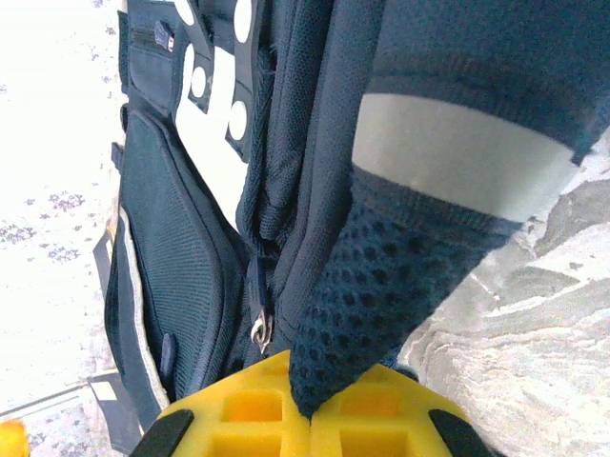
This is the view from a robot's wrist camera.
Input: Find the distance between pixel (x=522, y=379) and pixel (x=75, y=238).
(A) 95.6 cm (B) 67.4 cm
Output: (B) 67.4 cm
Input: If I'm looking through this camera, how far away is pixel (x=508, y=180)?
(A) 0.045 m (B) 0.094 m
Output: (A) 0.045 m
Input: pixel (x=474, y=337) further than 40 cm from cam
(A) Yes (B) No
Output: (B) No
